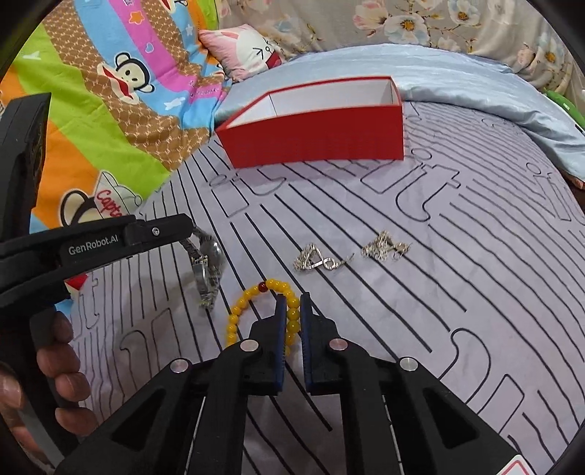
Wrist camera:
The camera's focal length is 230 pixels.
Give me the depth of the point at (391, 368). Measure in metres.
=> It's 0.065 m away.
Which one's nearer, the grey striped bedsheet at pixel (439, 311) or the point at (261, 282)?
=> It's the grey striped bedsheet at pixel (439, 311).
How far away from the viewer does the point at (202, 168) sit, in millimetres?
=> Roughly 338 mm.
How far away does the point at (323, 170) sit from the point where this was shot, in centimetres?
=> It's roughly 24.1 cm from the lens.
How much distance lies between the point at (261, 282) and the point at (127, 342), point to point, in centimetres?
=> I'd say 15.8 cm.
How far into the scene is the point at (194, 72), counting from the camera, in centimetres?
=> About 56.7 cm.
